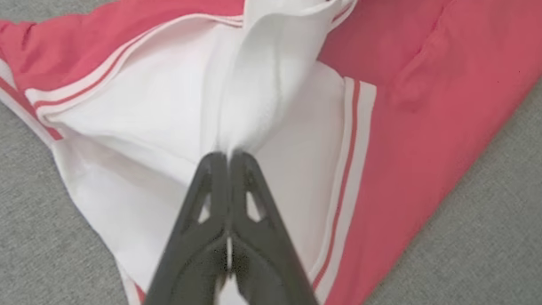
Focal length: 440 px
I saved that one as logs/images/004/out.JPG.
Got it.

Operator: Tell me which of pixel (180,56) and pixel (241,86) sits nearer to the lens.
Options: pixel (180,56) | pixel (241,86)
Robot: pixel (241,86)
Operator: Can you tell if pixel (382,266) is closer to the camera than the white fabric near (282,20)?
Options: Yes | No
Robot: No
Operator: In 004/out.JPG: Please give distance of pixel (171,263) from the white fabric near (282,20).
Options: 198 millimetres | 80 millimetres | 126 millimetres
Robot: 80 millimetres
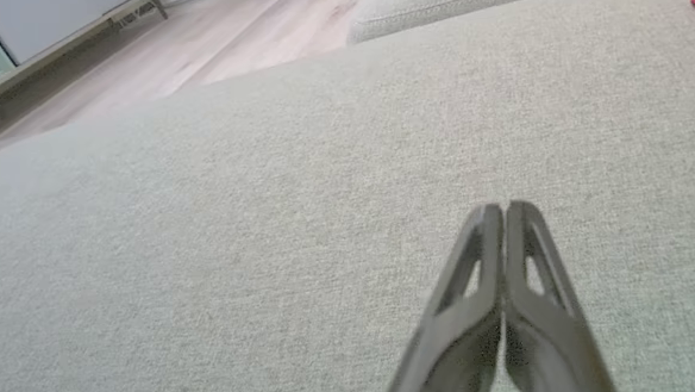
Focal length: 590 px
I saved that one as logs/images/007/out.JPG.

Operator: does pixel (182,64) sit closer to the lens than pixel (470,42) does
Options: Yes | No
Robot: No
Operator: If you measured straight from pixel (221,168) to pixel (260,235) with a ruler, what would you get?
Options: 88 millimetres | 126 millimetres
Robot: 88 millimetres
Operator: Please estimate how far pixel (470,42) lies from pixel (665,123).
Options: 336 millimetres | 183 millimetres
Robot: 183 millimetres
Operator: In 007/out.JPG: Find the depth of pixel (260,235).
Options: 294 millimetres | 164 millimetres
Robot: 294 millimetres
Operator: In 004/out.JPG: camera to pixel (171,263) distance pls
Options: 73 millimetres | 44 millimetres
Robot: 73 millimetres
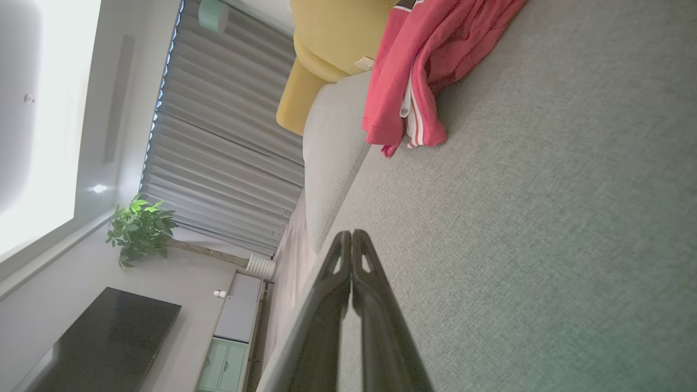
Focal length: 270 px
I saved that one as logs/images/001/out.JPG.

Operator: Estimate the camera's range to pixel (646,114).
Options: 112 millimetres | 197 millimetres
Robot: 112 millimetres
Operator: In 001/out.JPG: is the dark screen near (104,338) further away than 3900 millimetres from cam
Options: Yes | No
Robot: No
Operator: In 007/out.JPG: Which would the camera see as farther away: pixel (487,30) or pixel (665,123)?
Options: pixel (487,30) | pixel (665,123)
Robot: pixel (487,30)
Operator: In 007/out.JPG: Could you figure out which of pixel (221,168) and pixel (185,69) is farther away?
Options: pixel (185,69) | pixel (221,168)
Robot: pixel (185,69)
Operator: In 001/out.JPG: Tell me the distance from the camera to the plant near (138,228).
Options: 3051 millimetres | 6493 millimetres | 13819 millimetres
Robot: 3051 millimetres
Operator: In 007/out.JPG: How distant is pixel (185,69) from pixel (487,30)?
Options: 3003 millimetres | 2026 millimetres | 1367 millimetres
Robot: 2026 millimetres
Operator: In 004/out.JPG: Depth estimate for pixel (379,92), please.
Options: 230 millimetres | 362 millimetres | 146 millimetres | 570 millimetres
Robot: 230 millimetres
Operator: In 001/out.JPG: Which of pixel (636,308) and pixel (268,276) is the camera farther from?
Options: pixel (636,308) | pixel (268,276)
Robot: pixel (268,276)
